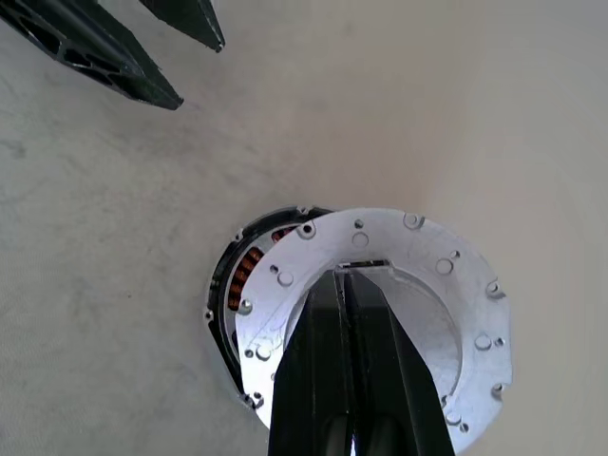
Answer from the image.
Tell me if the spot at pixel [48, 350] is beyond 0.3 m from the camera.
No
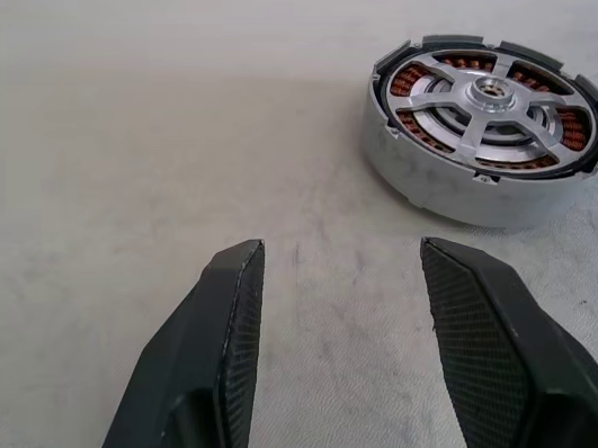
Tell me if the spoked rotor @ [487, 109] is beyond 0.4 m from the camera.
No
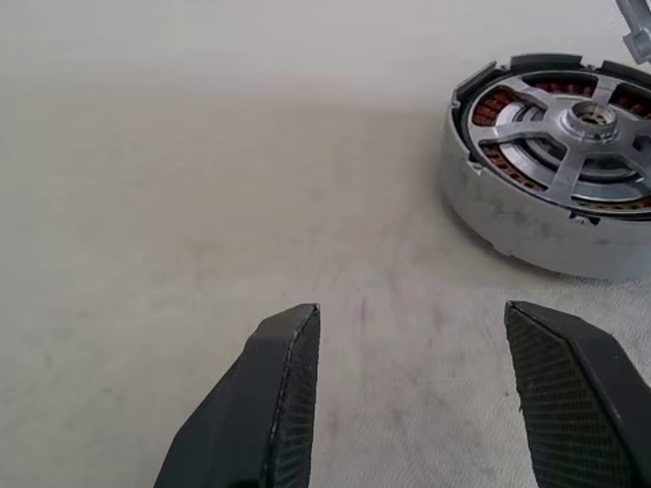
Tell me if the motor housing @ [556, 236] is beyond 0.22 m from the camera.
No
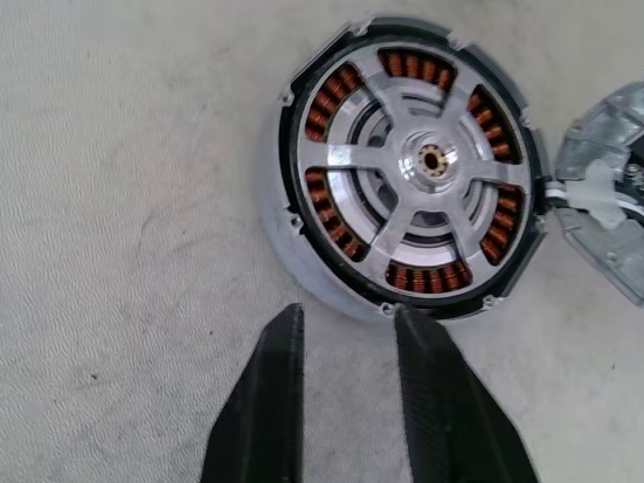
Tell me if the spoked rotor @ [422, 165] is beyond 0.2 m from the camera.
No
